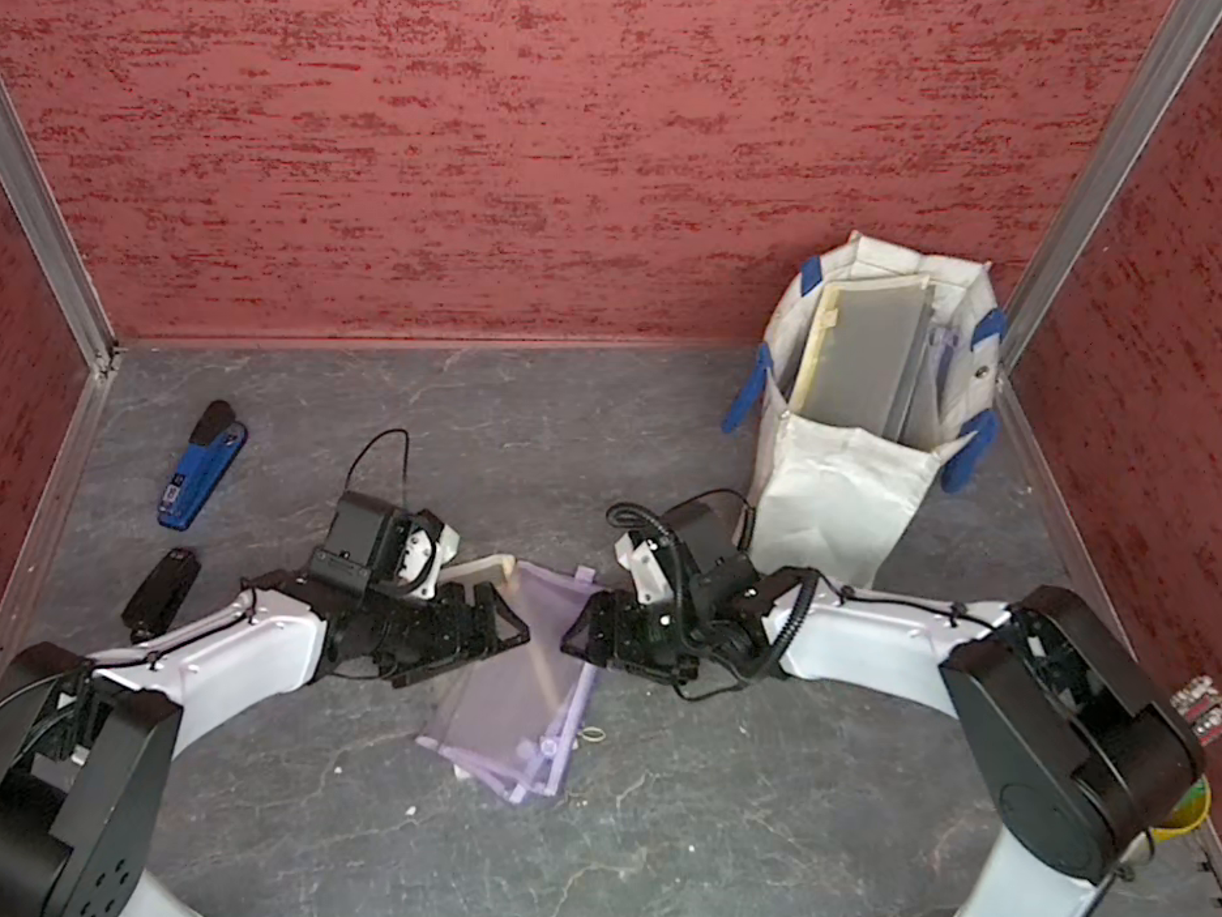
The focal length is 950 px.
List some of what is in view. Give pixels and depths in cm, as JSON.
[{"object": "blue black stapler", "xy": [218, 436], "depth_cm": 110.5}]
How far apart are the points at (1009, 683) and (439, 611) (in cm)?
45.5
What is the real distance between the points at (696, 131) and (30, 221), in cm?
75.8
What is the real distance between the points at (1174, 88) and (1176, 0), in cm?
8.6
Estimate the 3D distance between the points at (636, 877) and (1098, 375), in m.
0.767
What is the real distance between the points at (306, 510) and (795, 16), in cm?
72.2
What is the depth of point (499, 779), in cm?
86.7
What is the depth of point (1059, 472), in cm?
116.2
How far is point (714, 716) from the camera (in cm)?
92.2
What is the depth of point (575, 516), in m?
1.067
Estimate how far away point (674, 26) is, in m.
0.920
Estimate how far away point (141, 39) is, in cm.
94.1
